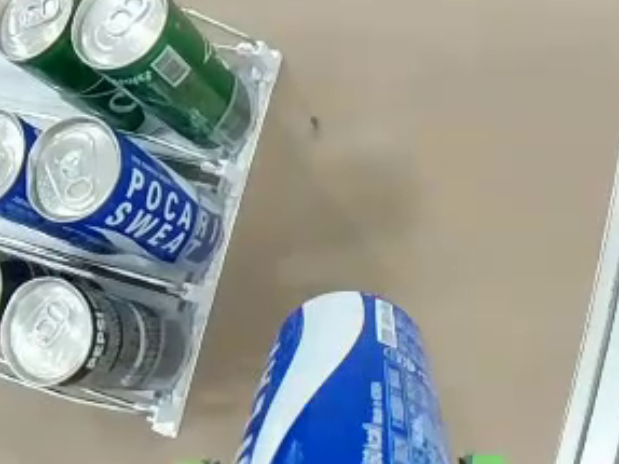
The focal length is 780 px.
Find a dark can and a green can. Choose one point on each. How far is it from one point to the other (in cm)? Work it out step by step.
Dark can: at (67, 335), depth: about 34.7 cm
Green can: at (130, 33), depth: about 34.9 cm
Difference in the image plane: about 14.6 cm
Depth difference = 34.9 - 34.7 = 0.2 cm
Straight-line distance = sqrt(difference in the image plane^2 + depth difference^2) = sqrt(14.6^2 + 0.2^2) = 14.6 cm
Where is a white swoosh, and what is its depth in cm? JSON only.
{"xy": [331, 329], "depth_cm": 18.2}
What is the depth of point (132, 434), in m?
0.46
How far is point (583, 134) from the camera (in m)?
0.44
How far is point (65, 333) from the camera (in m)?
0.35
